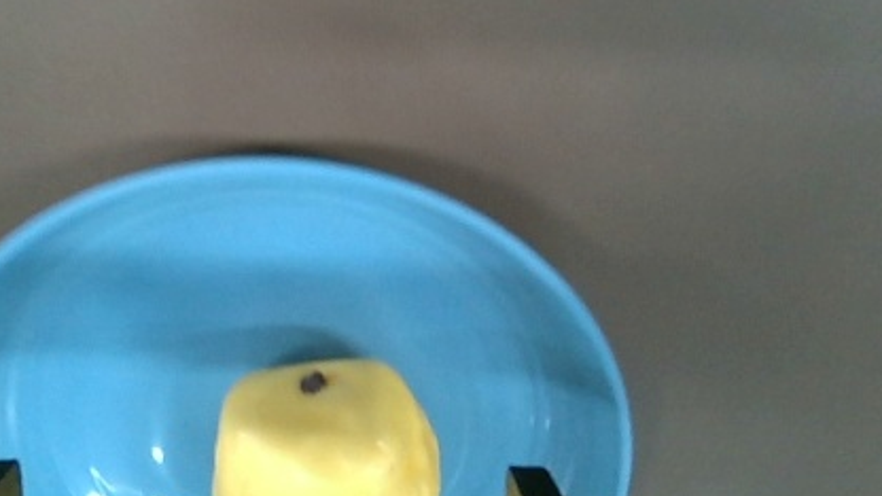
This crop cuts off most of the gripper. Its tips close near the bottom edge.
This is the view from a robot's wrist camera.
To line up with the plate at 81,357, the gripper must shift left.
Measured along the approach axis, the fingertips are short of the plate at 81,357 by 6.6 cm.
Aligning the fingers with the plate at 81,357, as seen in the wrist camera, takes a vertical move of 0.4 cm up.
